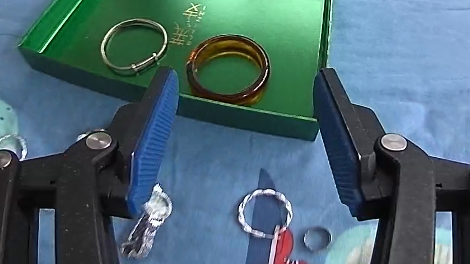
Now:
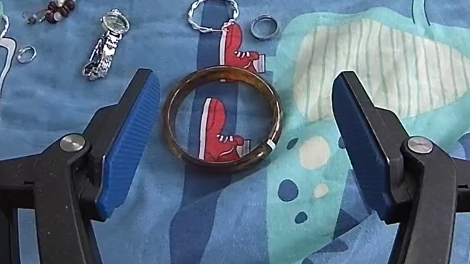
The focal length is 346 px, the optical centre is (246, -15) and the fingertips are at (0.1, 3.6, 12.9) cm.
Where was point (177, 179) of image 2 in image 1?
out of view
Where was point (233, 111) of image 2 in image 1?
out of view
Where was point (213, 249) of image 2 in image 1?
out of view
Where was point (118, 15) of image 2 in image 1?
[159, 194]
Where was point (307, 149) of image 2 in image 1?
out of view
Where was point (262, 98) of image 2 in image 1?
out of view
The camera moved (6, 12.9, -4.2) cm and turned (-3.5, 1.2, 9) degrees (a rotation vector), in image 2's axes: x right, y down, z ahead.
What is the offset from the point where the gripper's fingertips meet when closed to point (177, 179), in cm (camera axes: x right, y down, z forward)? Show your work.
Match in image 1: out of view, so can't triangulate
Depth: about 18.0 cm
Right of the camera: about -4.1 cm
Down from the camera: about 11.6 cm
Offset = (right, down, depth) - fingertips = (-4.1, 11.6, 18.0) - (0.1, 3.6, 12.9) = (-4.2, 8.0, 5.1) cm
Between the fingers? no
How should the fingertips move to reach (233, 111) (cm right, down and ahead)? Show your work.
Match in image 1: out of view, so can't triangulate
Depth: about 20.9 cm
Right of the camera: about -0.8 cm
Down from the camera: about 8.0 cm
Offset = (right, down, depth) - fingertips = (-0.8, 8.0, 20.9) - (0.1, 3.6, 12.9) = (-0.9, 4.4, 8.0) cm
Between the fingers? no
